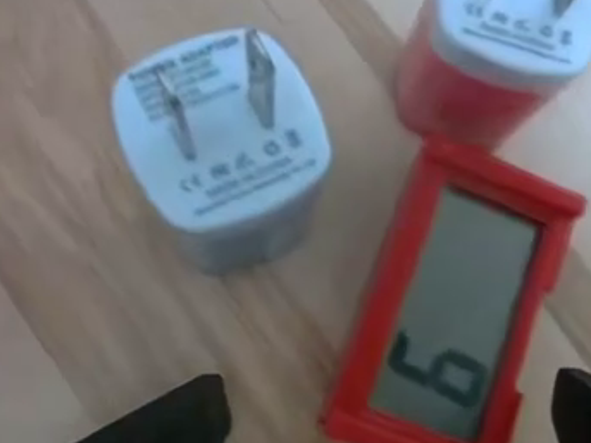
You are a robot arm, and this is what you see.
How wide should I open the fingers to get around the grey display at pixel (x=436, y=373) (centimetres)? 2.1 centimetres
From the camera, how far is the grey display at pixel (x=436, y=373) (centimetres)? 10.5 centimetres
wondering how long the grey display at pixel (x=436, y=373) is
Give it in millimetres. 45 millimetres
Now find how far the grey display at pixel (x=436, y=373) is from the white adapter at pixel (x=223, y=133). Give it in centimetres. 5.7 centimetres
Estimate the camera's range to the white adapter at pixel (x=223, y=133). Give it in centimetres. 8.2 centimetres
